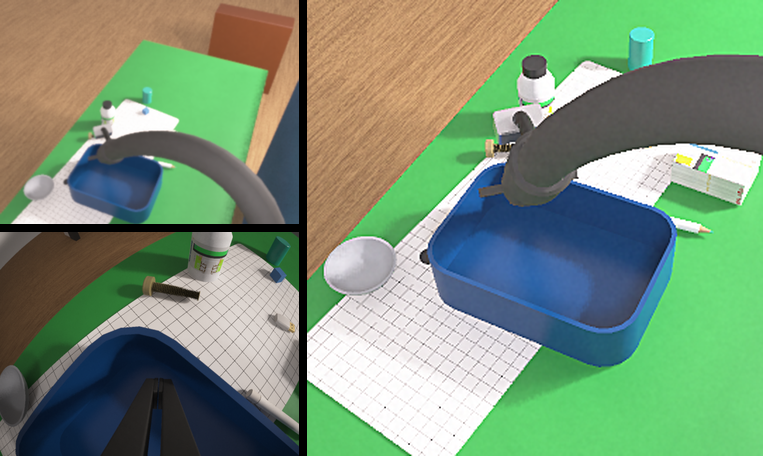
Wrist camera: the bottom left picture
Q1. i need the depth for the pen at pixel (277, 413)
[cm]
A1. 10.0 centimeters

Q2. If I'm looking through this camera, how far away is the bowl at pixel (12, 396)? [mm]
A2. 139 millimeters

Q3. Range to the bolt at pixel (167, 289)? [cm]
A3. 15.5 centimeters

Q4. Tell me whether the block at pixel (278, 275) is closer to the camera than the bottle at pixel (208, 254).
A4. no

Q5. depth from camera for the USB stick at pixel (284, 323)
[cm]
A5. 13.3 centimeters

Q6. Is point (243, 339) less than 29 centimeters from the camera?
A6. yes

